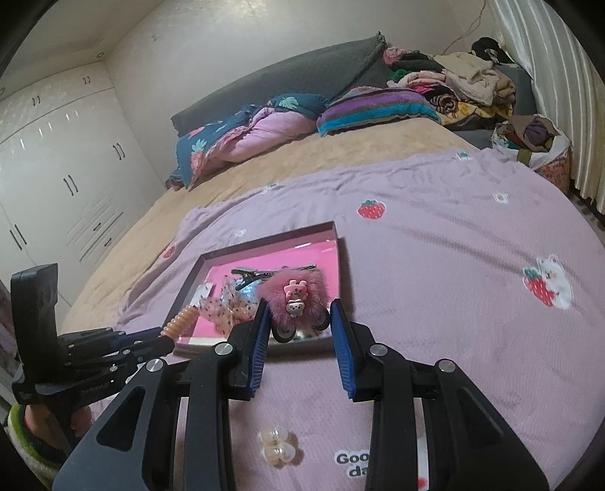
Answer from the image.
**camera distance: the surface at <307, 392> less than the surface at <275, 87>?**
yes

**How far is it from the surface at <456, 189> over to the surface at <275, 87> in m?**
1.87 meters

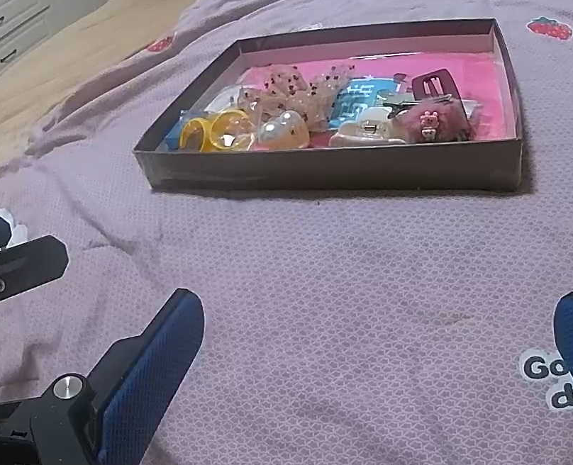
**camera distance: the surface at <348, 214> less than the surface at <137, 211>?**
yes

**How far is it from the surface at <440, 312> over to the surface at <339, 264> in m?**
0.07 meters

